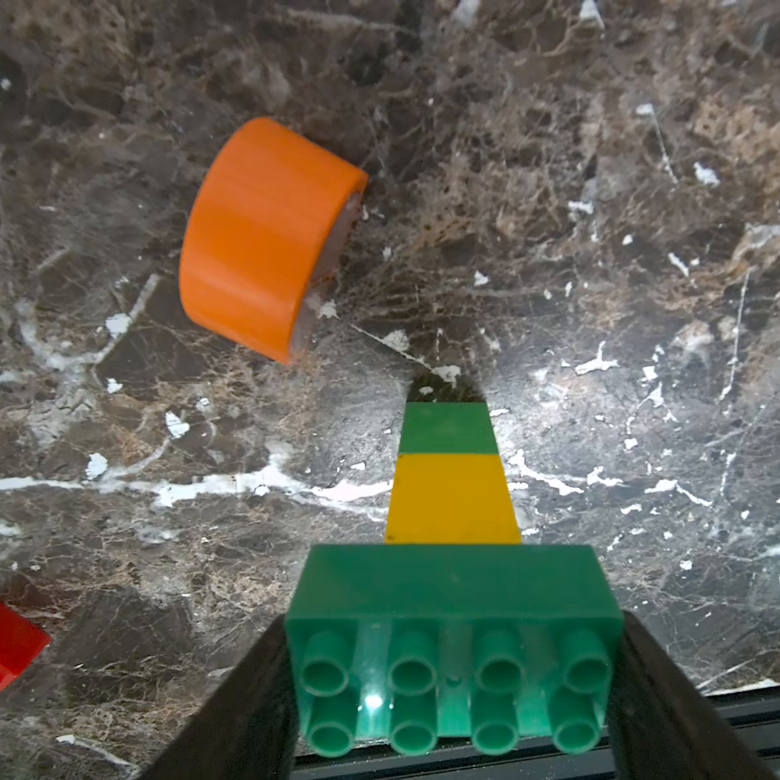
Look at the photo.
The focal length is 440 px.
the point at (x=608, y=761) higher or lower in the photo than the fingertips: Lower.
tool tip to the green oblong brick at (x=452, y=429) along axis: 6.3 centimeters.
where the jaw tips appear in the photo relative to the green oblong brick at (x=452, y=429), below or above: Below.
